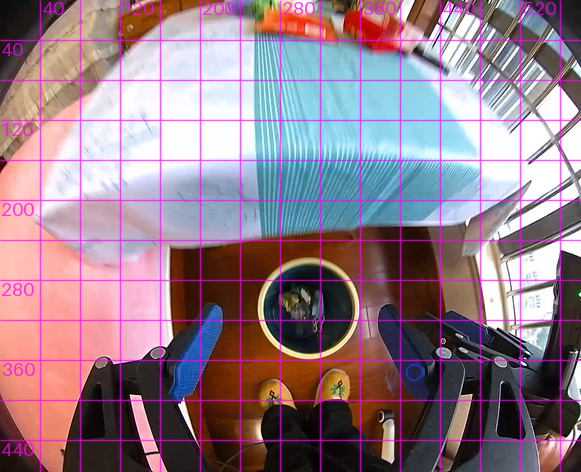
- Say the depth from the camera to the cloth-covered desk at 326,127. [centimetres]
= 14.7
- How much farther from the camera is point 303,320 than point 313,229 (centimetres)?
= 47.9
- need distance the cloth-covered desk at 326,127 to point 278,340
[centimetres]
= 48.5
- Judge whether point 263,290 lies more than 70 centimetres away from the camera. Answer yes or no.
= no
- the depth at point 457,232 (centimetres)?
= 62.4
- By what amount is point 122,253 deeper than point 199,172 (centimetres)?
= 8.0
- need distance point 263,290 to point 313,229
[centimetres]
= 30.9
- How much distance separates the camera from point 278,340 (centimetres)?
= 51.1
